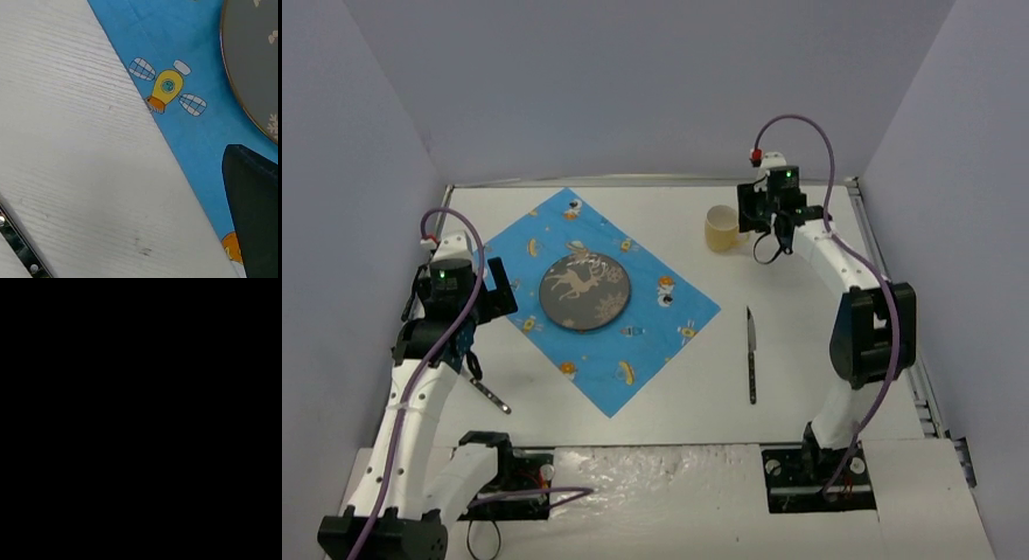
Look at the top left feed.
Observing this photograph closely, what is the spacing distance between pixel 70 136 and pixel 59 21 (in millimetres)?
94

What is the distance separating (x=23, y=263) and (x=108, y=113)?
0.445ft

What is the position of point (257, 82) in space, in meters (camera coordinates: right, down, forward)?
(0.094, -0.045, 0.332)

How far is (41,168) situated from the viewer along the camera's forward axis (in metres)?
0.335

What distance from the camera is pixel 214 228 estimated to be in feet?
1.137

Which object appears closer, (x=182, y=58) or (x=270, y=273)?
(x=270, y=273)

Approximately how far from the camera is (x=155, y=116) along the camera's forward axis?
0.339 metres

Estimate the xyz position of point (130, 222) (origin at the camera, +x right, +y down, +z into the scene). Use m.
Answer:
(-0.008, 0.067, 0.342)

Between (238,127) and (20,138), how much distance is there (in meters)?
0.177

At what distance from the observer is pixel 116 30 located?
0.334 meters

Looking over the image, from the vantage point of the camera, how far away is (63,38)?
0.332 metres

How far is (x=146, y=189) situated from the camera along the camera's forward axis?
13.44 inches

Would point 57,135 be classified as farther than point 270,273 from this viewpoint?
Yes

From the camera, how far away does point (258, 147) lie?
0.347m

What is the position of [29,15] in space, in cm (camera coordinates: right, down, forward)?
(-9.0, -10.1, 32.9)

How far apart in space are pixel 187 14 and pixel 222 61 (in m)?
0.051

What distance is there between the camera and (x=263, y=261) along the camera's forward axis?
11.4 cm

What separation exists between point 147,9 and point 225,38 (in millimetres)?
67

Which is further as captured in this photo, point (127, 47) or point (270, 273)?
point (127, 47)

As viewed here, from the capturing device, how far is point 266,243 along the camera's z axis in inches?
4.39

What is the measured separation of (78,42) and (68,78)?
0.101 ft
